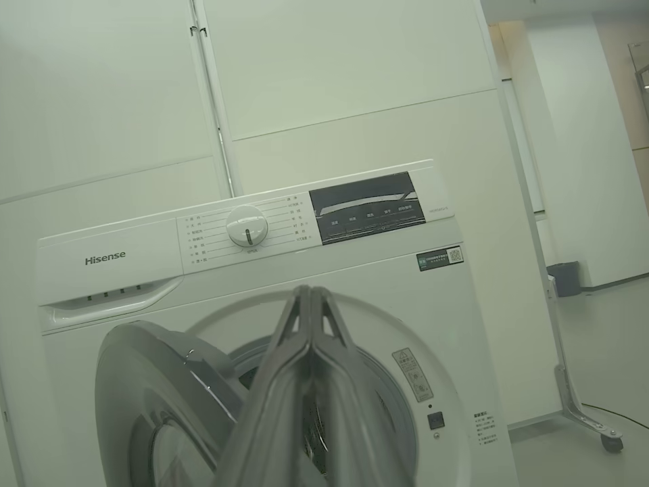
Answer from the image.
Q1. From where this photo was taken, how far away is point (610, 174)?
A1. about 247.0 cm

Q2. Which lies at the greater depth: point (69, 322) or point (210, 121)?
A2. point (210, 121)

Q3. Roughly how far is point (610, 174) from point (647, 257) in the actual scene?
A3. about 66.9 cm

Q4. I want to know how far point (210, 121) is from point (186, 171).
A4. about 15.3 cm

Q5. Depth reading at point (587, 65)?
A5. about 251.4 cm

